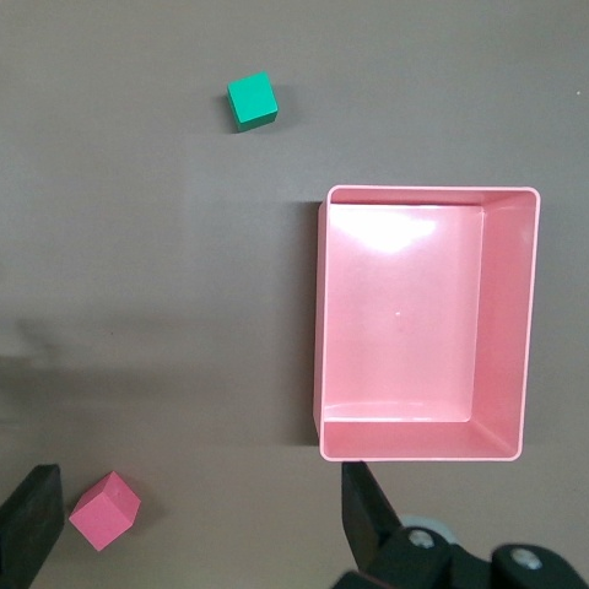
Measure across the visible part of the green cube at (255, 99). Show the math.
Real size ≈ 5.2 cm
Edge pixels: (232, 108), (273, 94)
Size in the image = sqrt((273 - 232)^2 + (108 - 94)^2) = 43 px
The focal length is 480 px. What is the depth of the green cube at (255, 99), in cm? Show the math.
Depth = focal length * real size / size in the image = 480 * 5.2 / 43 = 58.0 cm
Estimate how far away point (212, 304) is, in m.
0.644
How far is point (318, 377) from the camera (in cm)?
60.6
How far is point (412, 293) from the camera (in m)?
0.641
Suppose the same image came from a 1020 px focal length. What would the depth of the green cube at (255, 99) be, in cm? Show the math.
Depth = focal length * real size / size in the image = 1020 * 5.2 / 43 = 123.3 cm
